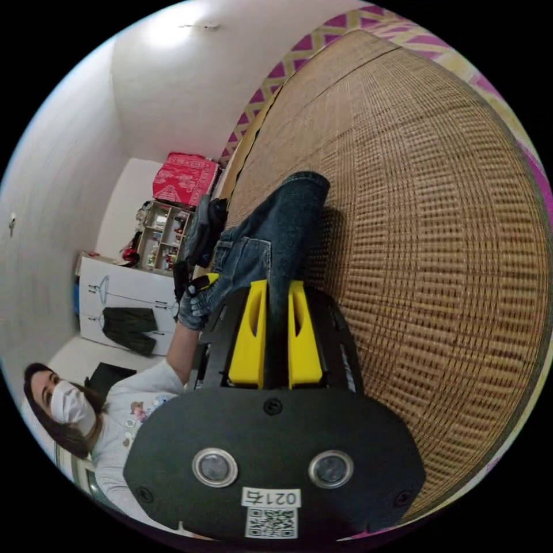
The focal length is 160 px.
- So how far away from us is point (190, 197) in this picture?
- 1936 mm.
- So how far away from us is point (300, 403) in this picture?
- 44 mm.
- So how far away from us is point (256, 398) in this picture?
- 46 mm.
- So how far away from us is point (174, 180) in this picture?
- 1807 mm.
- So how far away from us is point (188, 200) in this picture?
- 1942 mm.
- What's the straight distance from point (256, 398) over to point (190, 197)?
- 2575 mm.
